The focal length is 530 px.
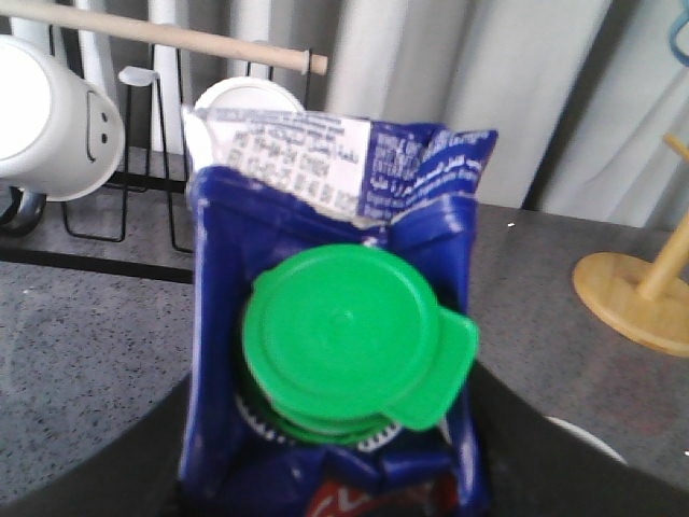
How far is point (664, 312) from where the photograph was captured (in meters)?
0.48

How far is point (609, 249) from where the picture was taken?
587mm

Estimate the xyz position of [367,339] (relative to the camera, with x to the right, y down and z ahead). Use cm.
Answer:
(0.3, 1.5, 7.6)

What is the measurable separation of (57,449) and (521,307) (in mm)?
373

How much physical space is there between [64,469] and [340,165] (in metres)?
0.30

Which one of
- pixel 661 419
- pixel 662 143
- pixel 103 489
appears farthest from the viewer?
pixel 662 143

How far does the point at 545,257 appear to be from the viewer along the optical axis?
553mm

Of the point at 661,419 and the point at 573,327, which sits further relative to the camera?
the point at 573,327

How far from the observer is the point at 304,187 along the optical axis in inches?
3.49

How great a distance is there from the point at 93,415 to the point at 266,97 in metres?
0.22

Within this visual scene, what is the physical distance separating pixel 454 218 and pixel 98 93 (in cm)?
32.8

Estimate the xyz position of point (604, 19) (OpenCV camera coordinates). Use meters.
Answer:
(0.238, -0.197, 0.490)

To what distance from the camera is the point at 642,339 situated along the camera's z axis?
46.2 centimetres

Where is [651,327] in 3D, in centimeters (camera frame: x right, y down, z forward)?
(26.8, 8.2, 46.6)

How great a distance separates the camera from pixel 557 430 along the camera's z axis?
0.08 meters

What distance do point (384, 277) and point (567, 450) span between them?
0.112ft

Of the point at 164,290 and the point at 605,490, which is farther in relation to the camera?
the point at 164,290

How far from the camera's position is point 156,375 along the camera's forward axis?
1.167 ft

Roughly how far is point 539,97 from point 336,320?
0.52 meters

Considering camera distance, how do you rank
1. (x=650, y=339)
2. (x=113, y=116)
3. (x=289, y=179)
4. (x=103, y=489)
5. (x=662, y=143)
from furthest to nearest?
(x=662, y=143), (x=650, y=339), (x=113, y=116), (x=289, y=179), (x=103, y=489)

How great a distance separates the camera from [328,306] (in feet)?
0.26

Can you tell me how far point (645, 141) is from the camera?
0.56 m

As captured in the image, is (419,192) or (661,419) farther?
(661,419)
